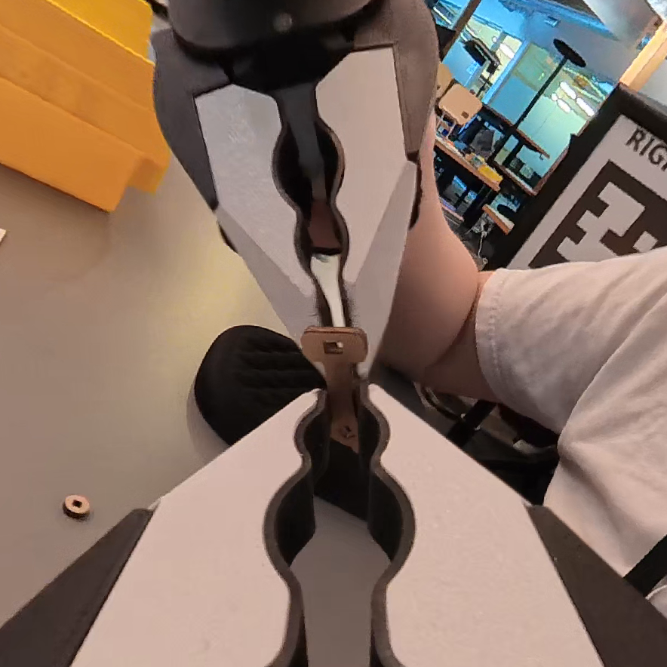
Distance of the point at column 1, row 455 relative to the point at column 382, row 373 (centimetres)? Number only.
32.3
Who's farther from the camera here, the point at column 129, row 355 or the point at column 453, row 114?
point at column 453, row 114
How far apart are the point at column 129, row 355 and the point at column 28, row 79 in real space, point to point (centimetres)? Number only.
18.1
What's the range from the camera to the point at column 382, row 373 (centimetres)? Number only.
50.2
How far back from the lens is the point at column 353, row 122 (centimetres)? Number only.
19.6
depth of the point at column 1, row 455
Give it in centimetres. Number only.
22.3
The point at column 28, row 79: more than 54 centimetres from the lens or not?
No.
